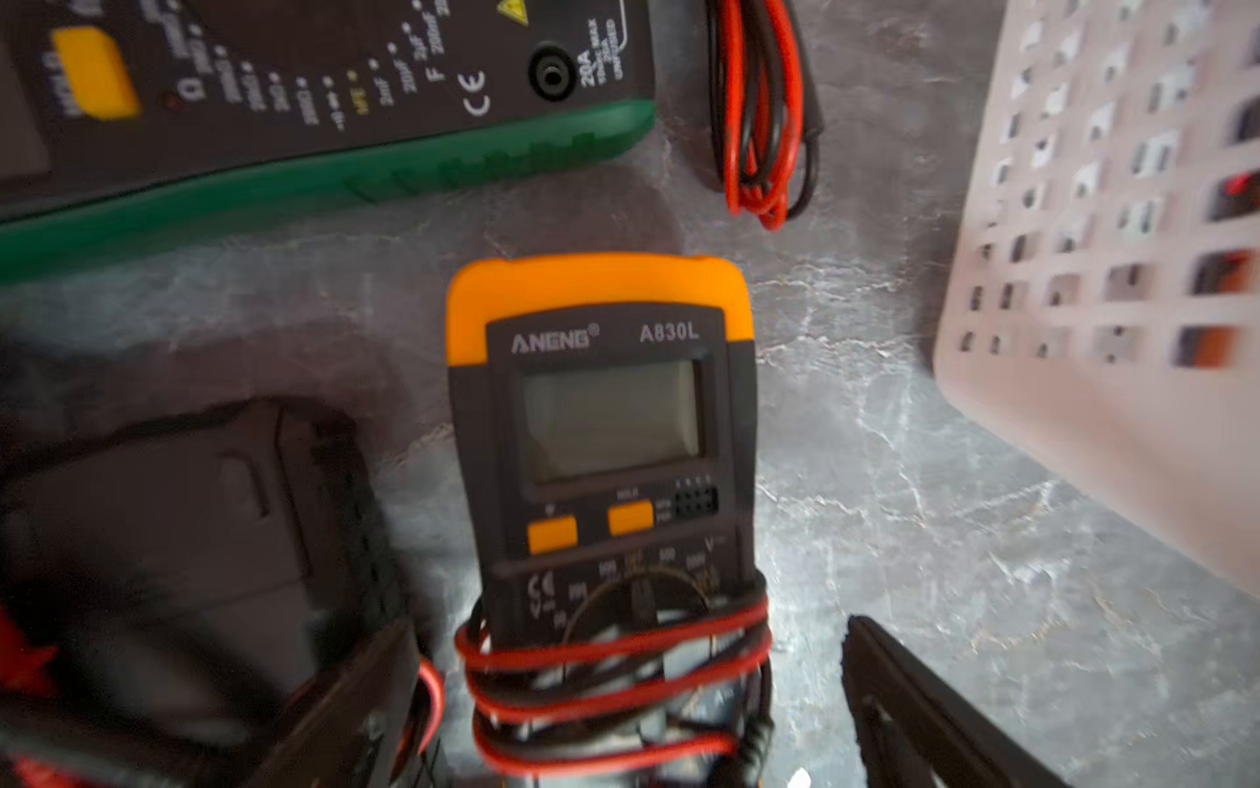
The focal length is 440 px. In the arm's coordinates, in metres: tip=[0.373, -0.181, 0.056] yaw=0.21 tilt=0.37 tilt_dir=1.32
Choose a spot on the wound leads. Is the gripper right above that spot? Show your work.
Wound leads: at (625, 693)
Spot straight below the gripper: (626, 641)
Offset right in the picture ~ -0.001 m
Offset up in the picture ~ -0.006 m
Picture right, in the arm's axes = (cos(yaw), sin(yaw)) = (cos(0.21), sin(0.21)) = (0.978, 0.208)
Picture up, in the arm's axes = (-sin(yaw), cos(yaw)) = (-0.208, 0.978)
Move = offset right * picture right + offset up * picture up = -0.001 * (0.978, 0.208) + (-0.006) * (-0.208, 0.978) = (0.000, -0.006) m
New position = tip + move = (0.373, -0.181) + (0.000, -0.006) = (0.373, -0.187) m
Length of the move = sqrt(0.000**2 + (-0.006)**2) = 0.006 m
Lined up (within 0.02 m)? 0.006 < 0.02, so yes
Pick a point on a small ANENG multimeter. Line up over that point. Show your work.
Small ANENG multimeter: at (600, 409)
Spot straight below the gripper: (626, 641)
Offset right in the picture ~ -0.005 m
Offset up in the picture ~ 0.046 m
Picture right, in the arm's axes = (cos(yaw), sin(yaw)) = (cos(0.21), sin(0.21)) = (0.978, 0.208)
Picture up, in the arm's axes = (-sin(yaw), cos(yaw)) = (-0.208, 0.978)
Move = offset right * picture right + offset up * picture up = -0.005 * (0.978, 0.208) + 0.046 * (-0.208, 0.978) = (-0.014, 0.044) m
New position = tip + move = (0.373, -0.181) + (-0.014, 0.044) = (0.359, -0.137) m
Length of the move = sqrt((-0.014)**2 + 0.044**2) = 0.046 m
Lined up to begin with (within 0.02 m)? 0.046 >= 0.02, so no
